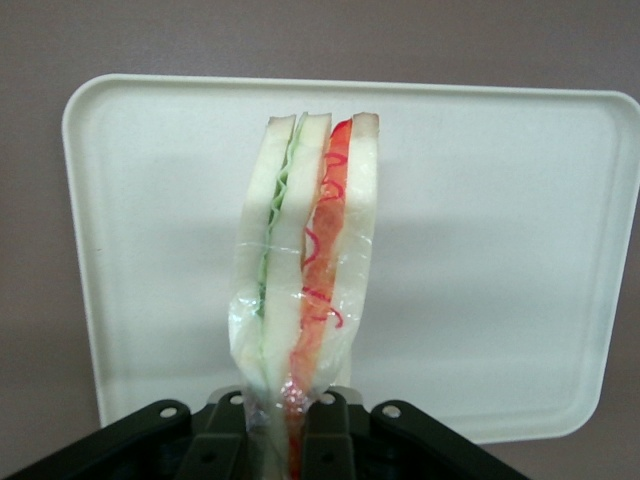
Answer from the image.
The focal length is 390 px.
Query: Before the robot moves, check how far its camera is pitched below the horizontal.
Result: 77 degrees
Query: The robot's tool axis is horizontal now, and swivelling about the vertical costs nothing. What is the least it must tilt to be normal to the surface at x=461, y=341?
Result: 89 degrees
